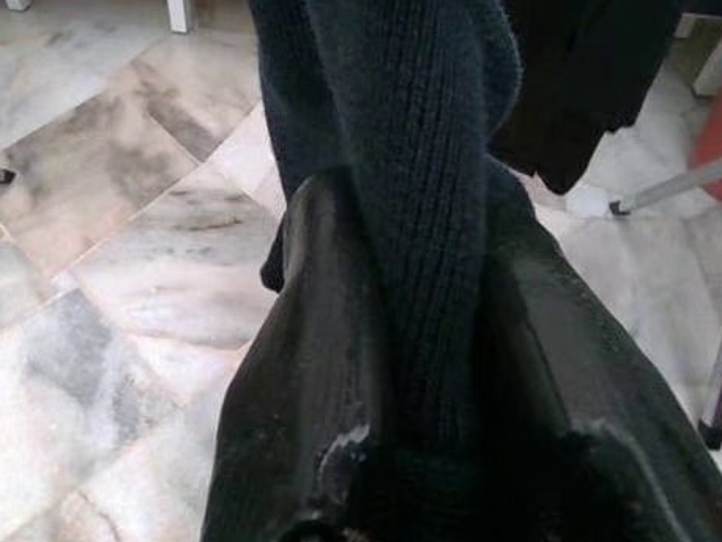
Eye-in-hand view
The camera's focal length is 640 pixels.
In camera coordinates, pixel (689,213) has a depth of 109.1 cm.
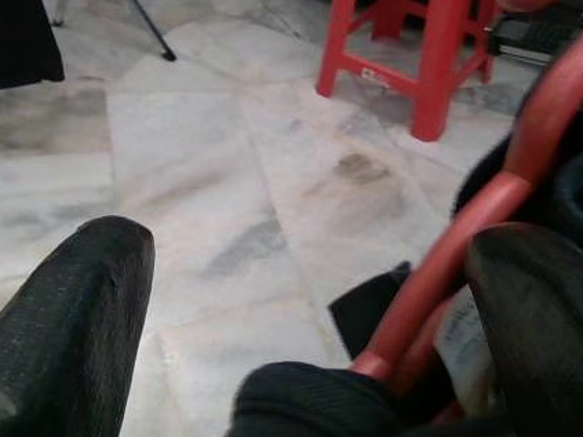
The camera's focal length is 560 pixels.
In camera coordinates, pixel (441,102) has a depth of 123.2 cm.
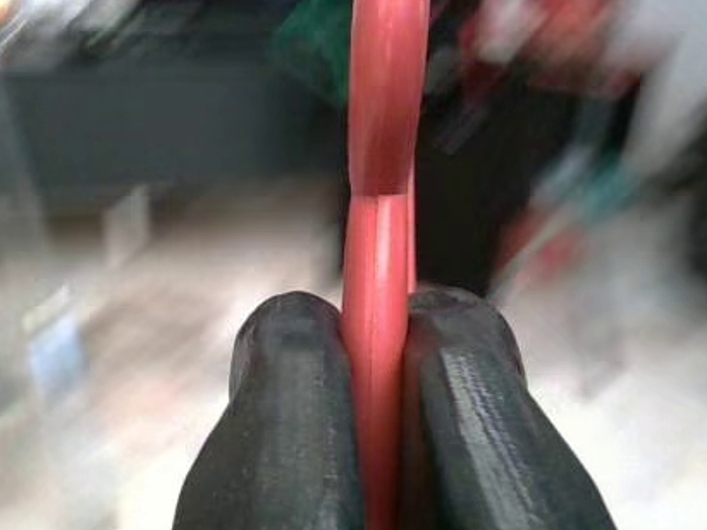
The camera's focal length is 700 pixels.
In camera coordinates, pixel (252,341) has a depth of 8.2 cm.
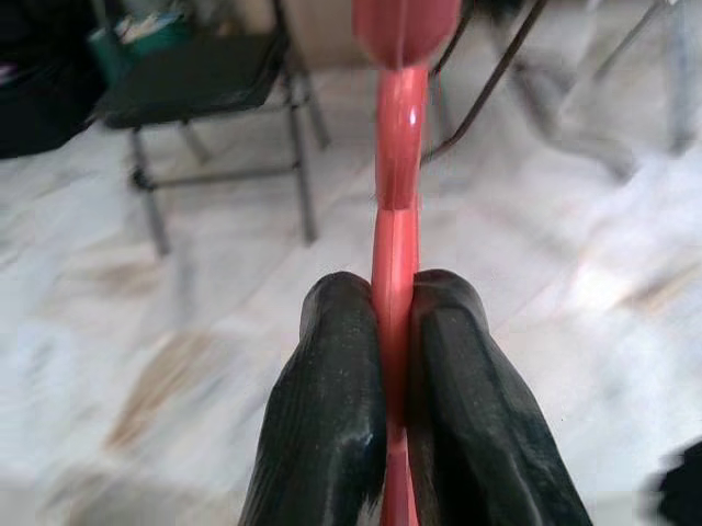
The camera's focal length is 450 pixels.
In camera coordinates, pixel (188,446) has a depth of 80.3 cm.
